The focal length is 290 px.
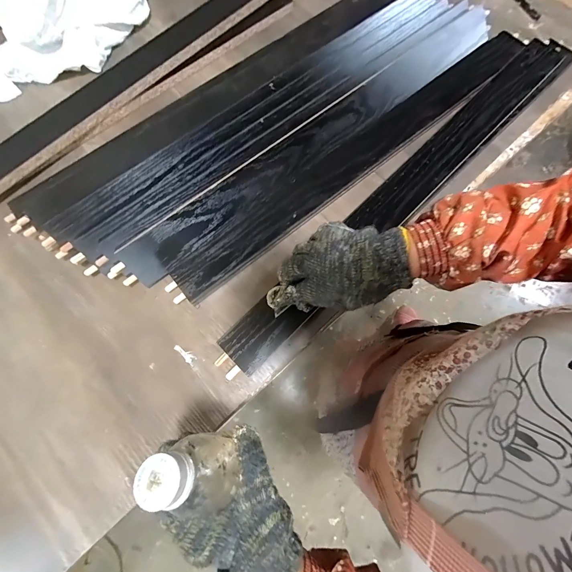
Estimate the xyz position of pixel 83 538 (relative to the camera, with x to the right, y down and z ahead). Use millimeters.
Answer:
(-215, 267, 310)

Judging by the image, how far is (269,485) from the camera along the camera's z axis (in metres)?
0.24

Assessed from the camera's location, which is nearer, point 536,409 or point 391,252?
point 536,409

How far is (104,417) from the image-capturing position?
34.4 centimetres

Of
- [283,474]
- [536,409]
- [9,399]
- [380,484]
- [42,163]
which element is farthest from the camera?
[283,474]

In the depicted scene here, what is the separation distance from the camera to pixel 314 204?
39.7 cm

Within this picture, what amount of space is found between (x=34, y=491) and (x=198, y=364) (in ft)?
0.71

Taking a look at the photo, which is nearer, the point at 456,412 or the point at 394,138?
the point at 456,412

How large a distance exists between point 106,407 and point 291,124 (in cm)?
43.0

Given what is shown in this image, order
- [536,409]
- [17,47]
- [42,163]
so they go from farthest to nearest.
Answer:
1. [17,47]
2. [42,163]
3. [536,409]

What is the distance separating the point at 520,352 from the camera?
20.0cm

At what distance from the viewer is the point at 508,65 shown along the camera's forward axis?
1.436 feet

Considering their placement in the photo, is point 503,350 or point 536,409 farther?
point 503,350

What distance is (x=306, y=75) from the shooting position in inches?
16.81

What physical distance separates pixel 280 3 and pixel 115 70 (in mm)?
304

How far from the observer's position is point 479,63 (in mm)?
456

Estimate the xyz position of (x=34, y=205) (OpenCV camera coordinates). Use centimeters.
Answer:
(-33.3, -10.6, 38.7)

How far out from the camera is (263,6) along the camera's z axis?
504 mm

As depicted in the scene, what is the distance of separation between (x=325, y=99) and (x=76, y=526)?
603 mm

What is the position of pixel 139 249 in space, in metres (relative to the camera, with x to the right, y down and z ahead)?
(-0.182, -0.045, 0.363)

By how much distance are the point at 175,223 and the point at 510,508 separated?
0.39 meters

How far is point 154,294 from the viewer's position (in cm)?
38.2
